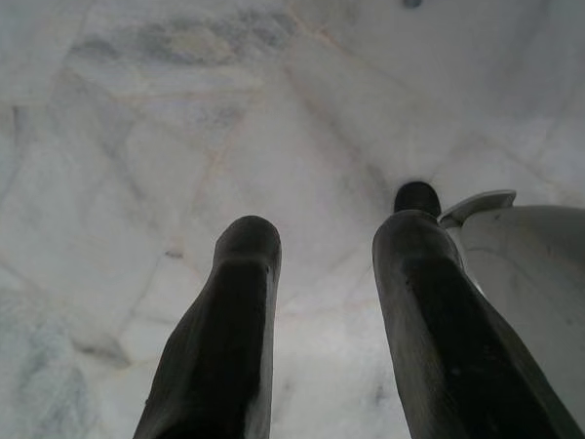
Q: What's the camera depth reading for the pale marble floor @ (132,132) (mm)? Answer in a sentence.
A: From the viewpoint of this photo, the pale marble floor @ (132,132) is 657mm away.
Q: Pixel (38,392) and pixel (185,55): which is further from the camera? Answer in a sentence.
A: Given pixel (38,392) and pixel (185,55), the farther one from the lens is pixel (38,392).
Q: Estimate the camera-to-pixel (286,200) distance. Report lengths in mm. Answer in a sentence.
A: From the viewpoint of this photo, pixel (286,200) is 621mm away.
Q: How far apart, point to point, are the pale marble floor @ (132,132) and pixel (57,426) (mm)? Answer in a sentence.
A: Taking depth into account, the pale marble floor @ (132,132) and pixel (57,426) are 569mm apart.
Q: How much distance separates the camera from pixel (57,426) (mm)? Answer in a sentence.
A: The estimated depth of pixel (57,426) from the camera is 743mm.
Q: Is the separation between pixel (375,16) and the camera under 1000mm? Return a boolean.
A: true
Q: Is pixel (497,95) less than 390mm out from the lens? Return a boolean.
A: false
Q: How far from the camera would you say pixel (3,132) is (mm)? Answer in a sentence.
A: The distance between the lens and pixel (3,132) is 702mm.
